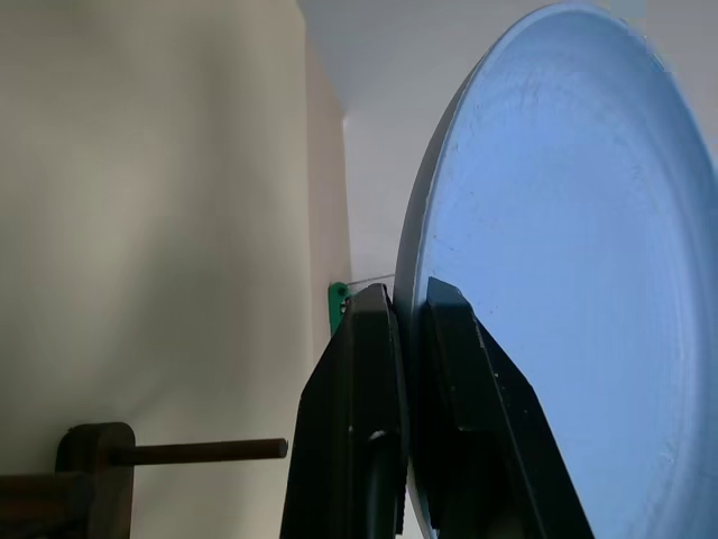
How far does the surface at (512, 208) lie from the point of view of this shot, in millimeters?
135
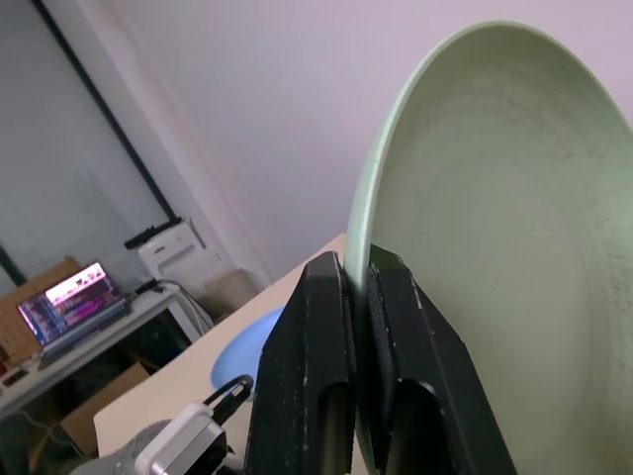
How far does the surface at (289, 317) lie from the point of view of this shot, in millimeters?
71
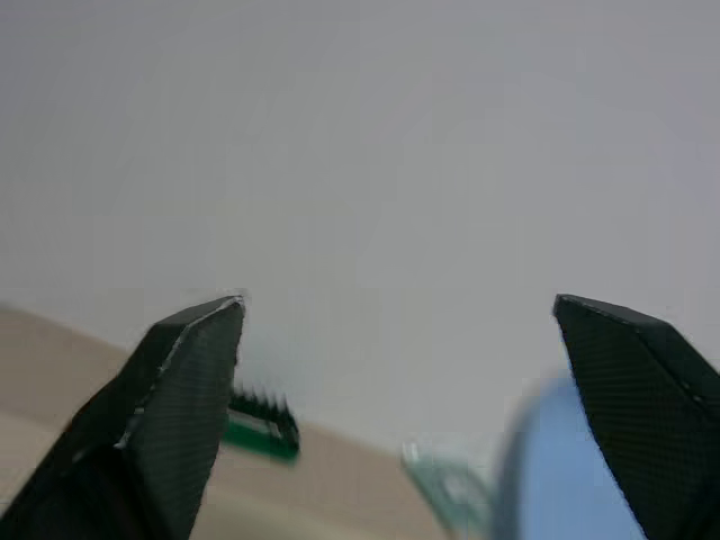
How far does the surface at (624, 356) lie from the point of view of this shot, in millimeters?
77
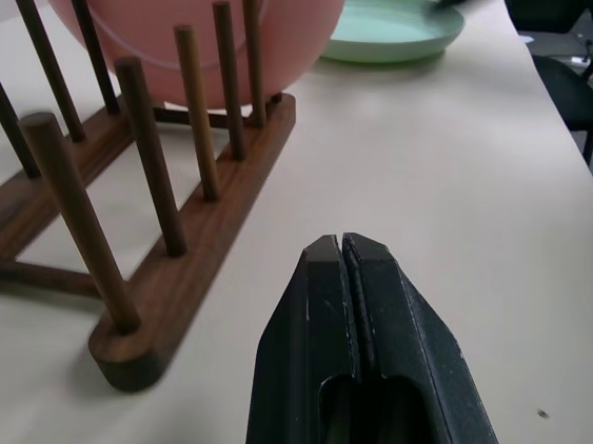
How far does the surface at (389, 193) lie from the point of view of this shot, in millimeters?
225
